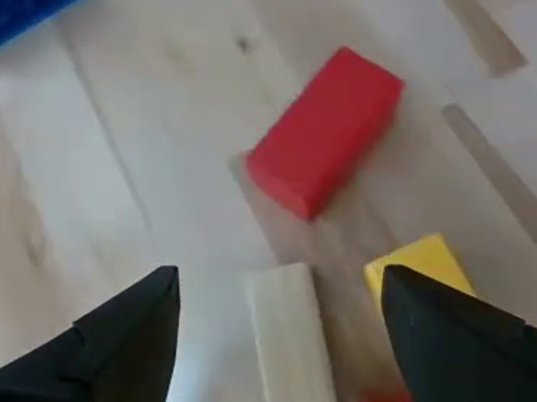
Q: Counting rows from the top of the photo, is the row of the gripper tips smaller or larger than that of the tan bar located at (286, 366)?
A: smaller
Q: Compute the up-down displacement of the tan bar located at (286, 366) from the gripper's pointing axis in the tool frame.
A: down 0.065 meters
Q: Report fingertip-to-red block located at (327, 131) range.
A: 0.085 meters
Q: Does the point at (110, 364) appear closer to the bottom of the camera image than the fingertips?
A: yes
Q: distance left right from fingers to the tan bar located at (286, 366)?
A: right 0.009 meters
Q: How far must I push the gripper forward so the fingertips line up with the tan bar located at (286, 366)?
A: 0.054 meters
